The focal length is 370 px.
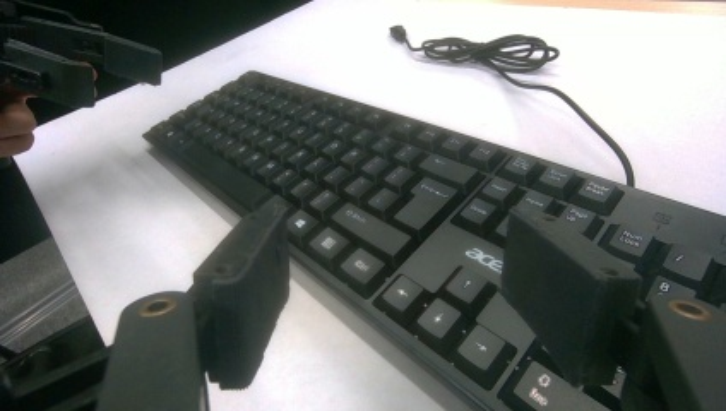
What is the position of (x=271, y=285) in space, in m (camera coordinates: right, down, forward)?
(-0.020, 0.017, 0.081)

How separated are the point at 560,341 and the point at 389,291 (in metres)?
0.09

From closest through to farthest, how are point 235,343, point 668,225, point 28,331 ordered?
1. point 235,343
2. point 668,225
3. point 28,331

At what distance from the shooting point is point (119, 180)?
0.32 m

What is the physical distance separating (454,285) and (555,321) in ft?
0.27

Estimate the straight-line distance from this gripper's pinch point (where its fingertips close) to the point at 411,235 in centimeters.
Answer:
7.5

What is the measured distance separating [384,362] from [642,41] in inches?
13.37

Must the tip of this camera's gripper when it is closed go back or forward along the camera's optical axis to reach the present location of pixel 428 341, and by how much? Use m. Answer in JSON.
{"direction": "forward", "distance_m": 0.032}

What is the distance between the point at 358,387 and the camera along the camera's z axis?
15.3 centimetres

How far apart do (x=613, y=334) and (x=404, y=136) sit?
0.618 ft

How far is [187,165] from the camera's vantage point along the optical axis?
280 millimetres

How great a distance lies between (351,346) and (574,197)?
0.414 feet

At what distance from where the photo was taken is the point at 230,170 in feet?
0.84

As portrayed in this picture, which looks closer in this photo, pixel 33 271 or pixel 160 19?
pixel 160 19

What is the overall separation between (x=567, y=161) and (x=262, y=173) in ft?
0.62

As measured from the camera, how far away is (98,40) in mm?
254

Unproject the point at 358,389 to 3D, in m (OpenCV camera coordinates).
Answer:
(-0.001, 0.076, 0.153)

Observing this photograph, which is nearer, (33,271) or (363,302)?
(363,302)

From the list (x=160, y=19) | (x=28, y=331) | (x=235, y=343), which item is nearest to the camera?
(x=235, y=343)

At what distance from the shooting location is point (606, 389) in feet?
0.33

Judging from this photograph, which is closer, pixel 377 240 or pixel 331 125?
pixel 377 240

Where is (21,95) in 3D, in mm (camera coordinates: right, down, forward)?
(-234, -76, 254)

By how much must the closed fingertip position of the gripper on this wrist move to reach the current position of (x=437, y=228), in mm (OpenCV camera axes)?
(28, 5, 72)

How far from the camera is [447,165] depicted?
210 mm

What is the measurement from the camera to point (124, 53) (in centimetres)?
25.9

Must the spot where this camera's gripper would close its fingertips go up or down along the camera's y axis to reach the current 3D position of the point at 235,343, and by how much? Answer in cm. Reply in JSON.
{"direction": "down", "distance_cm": 1.9}

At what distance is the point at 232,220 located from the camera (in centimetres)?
24.7
